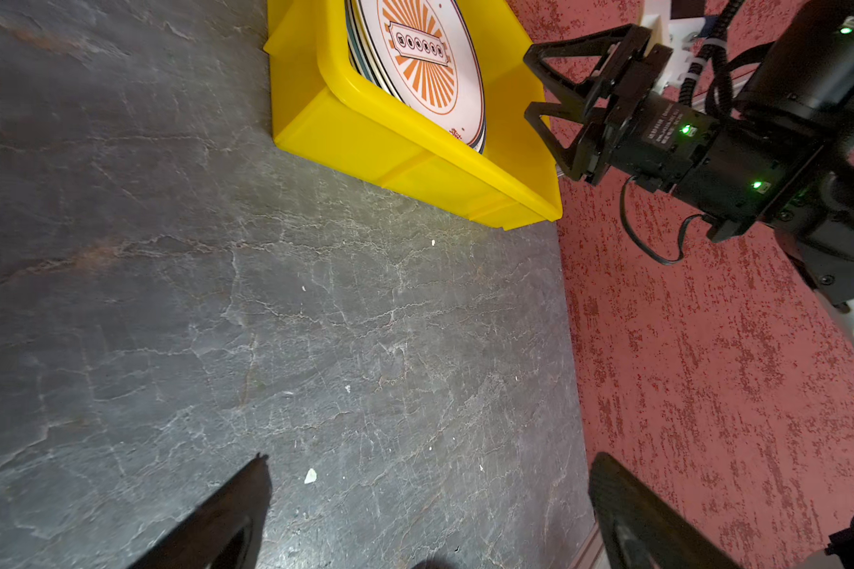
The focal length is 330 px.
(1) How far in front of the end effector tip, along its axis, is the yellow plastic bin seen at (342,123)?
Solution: 17.3 centimetres
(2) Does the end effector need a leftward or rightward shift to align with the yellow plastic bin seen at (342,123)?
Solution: left
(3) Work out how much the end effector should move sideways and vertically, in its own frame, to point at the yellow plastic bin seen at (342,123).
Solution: left by 5.8 centimetres, then up by 8.1 centimetres
